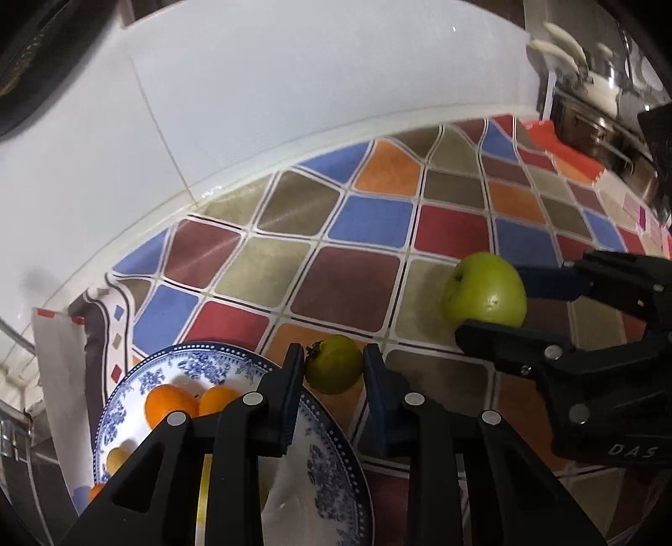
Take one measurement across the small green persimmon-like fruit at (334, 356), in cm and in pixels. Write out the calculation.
True span ~ 3.2 cm
Edges: (334, 334), (334, 395)
Span in pixels = 395 - 334 = 61 px
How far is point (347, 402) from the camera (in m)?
0.141
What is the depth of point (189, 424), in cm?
6.3
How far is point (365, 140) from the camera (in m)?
0.249
